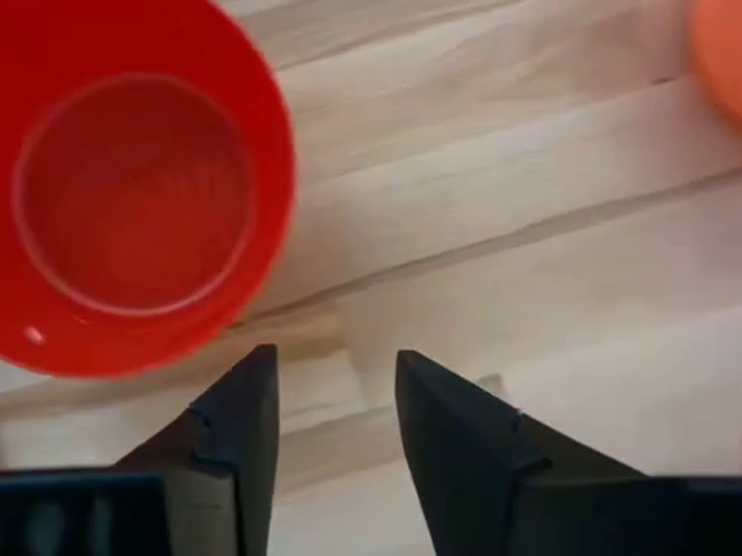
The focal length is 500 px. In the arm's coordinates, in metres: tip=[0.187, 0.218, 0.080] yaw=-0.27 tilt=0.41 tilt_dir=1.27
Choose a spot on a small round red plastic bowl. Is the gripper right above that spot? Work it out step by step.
Small round red plastic bowl: at (88, 149)
Where the gripper would land: (324, 347)
Gap right in the image: about -0.084 m
Gap up in the image: about 0.072 m
Image right, in the arm's axes = (cos(yaw), sin(yaw)) = (cos(-0.27), sin(-0.27)) = (0.964, -0.267)
Image up, in the arm's axes = (-sin(yaw), cos(yaw)) = (0.267, 0.964)
Move = gap right * image right + gap up * image up = -0.084 * (0.964, -0.267) + 0.072 * (0.267, 0.964) = (-0.062, 0.092) m
New position = tip + move = (0.187, 0.218) + (-0.062, 0.092) = (0.125, 0.310) m
Length of the move = sqrt((-0.062)^2 + 0.092^2) = 0.111 m
Lined up (within 0.02 m)? 0.111 >= 0.02, so no
